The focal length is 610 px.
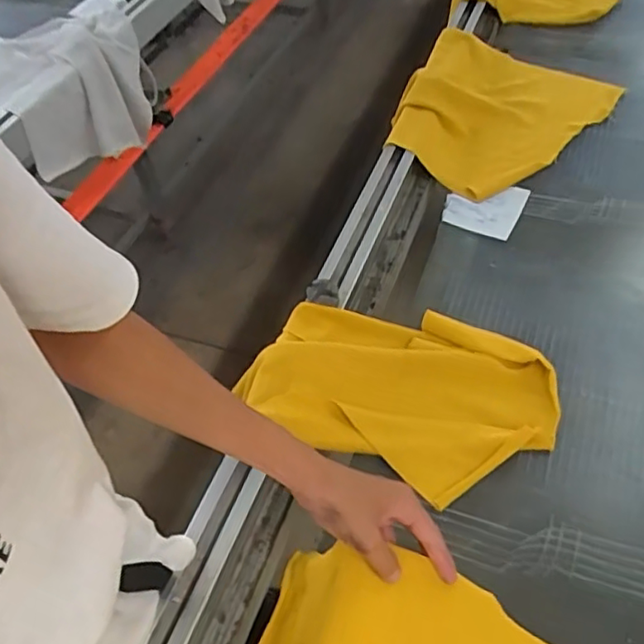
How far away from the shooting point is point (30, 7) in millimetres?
1335

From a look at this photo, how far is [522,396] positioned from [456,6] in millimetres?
910

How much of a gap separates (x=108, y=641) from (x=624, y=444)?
527mm

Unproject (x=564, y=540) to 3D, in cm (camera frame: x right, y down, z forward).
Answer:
(22.9, 20.7, 57.7)

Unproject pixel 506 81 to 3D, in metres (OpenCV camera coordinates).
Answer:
(0.311, -0.407, 1.030)

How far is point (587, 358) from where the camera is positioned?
718 mm

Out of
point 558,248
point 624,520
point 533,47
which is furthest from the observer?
point 533,47

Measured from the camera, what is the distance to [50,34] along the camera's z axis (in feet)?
4.041

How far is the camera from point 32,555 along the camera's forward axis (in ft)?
1.226

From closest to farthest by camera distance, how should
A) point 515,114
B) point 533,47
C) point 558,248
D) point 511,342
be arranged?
point 511,342
point 558,248
point 515,114
point 533,47

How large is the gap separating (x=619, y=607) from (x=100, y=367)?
1.601ft

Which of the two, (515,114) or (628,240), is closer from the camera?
(628,240)

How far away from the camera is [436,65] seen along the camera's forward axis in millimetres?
1033

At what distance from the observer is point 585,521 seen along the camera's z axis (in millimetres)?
586

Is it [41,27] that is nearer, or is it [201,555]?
[201,555]

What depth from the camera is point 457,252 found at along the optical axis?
2.754 feet

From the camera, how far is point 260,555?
0.600 meters

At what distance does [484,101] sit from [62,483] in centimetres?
87.8

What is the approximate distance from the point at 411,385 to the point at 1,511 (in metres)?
0.435

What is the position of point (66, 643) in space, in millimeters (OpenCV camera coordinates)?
(-160, 202, 382)

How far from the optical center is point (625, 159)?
92.7 centimetres

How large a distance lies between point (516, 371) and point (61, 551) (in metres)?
0.488

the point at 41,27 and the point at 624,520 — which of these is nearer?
the point at 624,520
